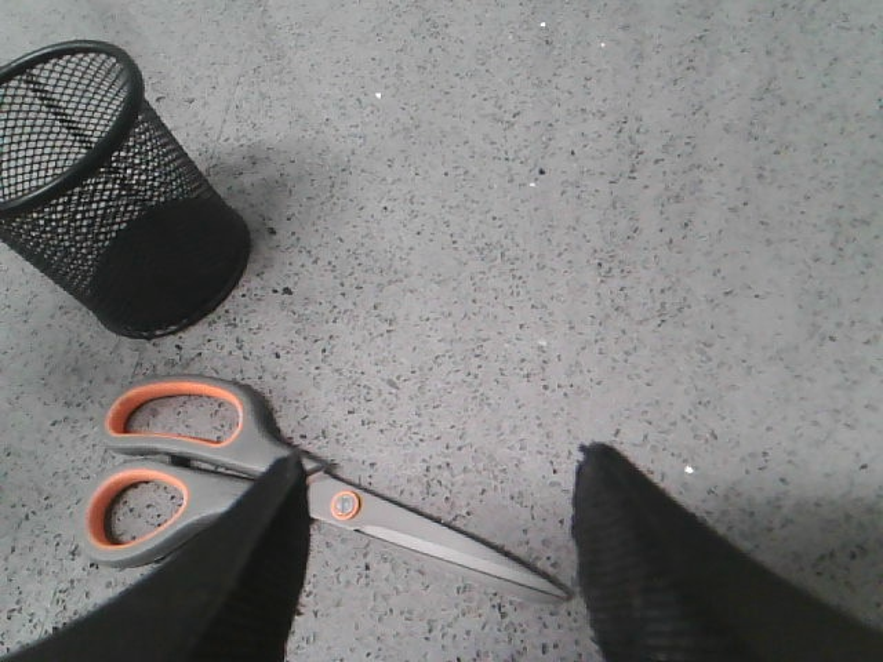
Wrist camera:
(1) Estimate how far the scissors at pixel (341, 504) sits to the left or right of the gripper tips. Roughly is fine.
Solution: left: 0.04m
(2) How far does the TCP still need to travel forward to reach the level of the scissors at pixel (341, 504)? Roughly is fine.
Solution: 0.10m
